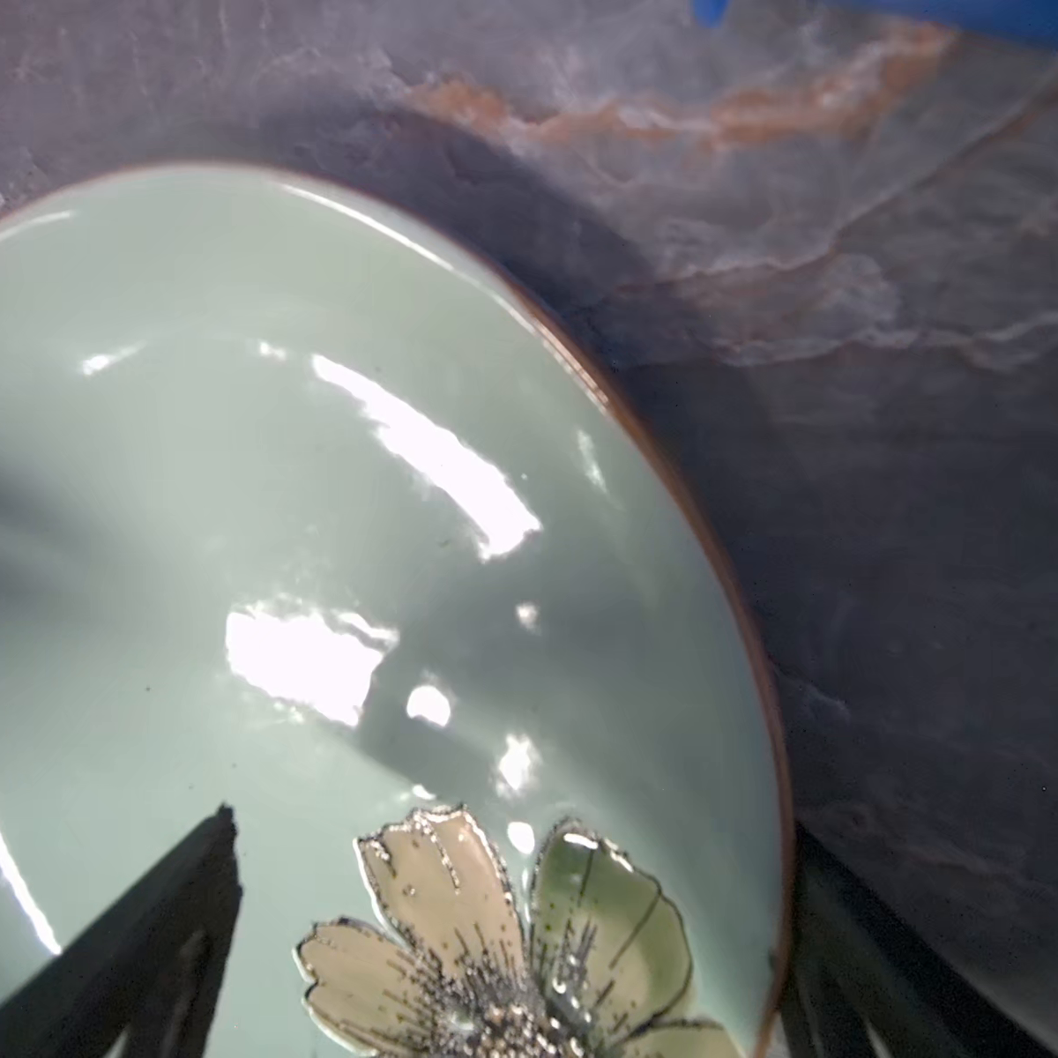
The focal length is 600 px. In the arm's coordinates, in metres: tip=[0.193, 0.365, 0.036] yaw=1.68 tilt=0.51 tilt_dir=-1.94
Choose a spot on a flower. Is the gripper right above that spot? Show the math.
Flower: pixel (476, 986)
Going straight down, the gripper lands at: (517, 801)
Gap right in the image ≈ -0.006 m
Gap up in the image ≈ -0.035 m
Image right, in the arm's axes = (cos(yaw), sin(yaw)) = (cos(1.68), sin(1.68)) = (-0.109, 0.994)
Image up, in the arm's axes = (-sin(yaw), cos(yaw)) = (-0.994, -0.109)
Move = gap right × image right + gap up × image up = -0.006 × (-0.109, 0.994) + (-0.035) × (-0.994, -0.109) = (0.035, -0.002) m
New position = tip + move = (0.193, 0.365) + (0.035, -0.002) = (0.228, 0.363) m
Length of the move = √(0.035² + (-0.002)²) = 0.035 m
Lined up (within 0.02 m)? 0.035 ≥ 0.02, so no
